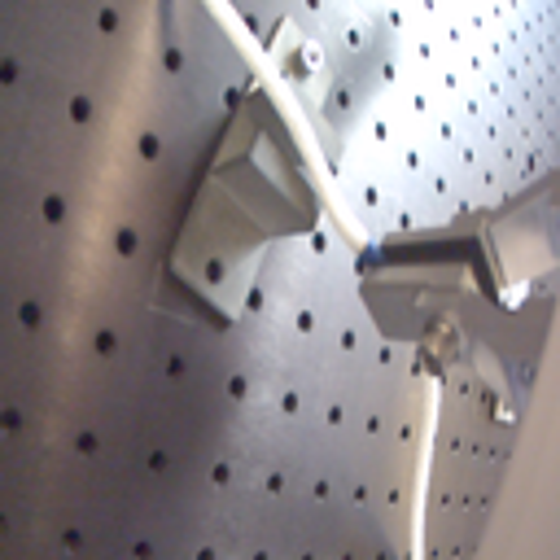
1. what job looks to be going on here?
Possibly routing or fitting a cable
2. What's the 3D distance pixel [255, 124] to the angled grey metal clip fixture seen at [229, 199]? Measure in centimeters. Tell me briefly.
Best guess: 2.3 cm.
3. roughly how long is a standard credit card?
About 8.6 cm
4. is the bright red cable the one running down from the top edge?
The cable coming down from the top edge is white, not red.
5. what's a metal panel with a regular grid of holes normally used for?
Mounting fixtures and parts
6. whats closer to the camera the angled grey metal clip fixture seen at [229, 199] or pixel [72, 146]
Tell me briefly.
Pixel [72, 146], I think.
